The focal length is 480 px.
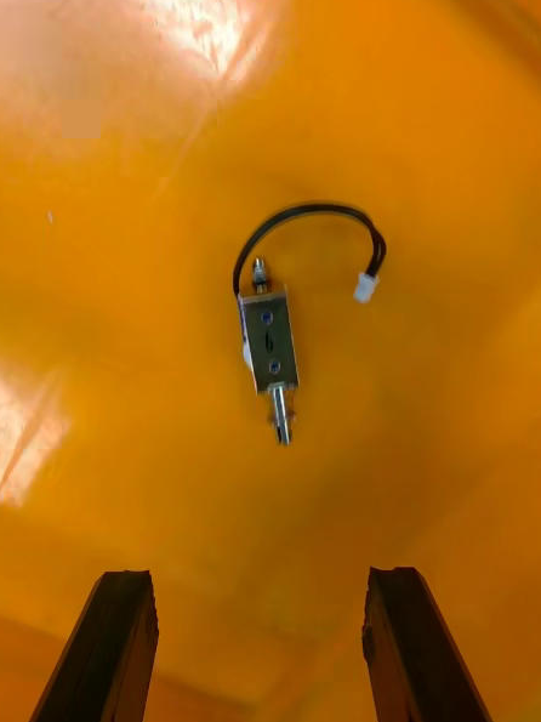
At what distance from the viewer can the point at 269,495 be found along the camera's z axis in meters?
0.180

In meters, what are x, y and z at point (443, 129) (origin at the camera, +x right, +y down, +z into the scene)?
(0.049, -0.066, 0.135)

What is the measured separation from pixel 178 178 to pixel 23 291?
0.060 meters

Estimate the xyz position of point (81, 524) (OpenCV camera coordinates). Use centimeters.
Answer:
(-7.2, 6.3, 18.1)

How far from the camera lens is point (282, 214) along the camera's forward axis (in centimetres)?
14.1

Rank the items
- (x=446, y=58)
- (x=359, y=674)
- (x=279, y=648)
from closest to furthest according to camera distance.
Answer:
(x=446, y=58) → (x=359, y=674) → (x=279, y=648)

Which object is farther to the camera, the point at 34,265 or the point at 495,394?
the point at 495,394

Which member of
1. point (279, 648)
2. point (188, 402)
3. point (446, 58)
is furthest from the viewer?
point (279, 648)

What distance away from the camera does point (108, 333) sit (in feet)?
0.499

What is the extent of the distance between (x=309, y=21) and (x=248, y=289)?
7.3 centimetres

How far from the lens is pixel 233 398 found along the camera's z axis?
0.163m

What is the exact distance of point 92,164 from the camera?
133 mm

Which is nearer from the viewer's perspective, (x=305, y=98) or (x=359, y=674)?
(x=305, y=98)

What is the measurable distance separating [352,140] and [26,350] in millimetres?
120

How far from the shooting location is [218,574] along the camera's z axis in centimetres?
19.4

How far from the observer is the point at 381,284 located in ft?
0.496

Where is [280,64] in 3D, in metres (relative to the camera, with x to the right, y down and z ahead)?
(0.003, -0.079, 0.126)

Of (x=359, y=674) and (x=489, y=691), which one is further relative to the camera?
(x=359, y=674)

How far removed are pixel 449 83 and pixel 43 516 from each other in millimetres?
197

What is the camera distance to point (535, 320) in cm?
15.9

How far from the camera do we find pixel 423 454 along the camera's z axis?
0.580ft

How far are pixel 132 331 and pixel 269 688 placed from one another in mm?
182

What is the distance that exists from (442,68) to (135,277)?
105mm
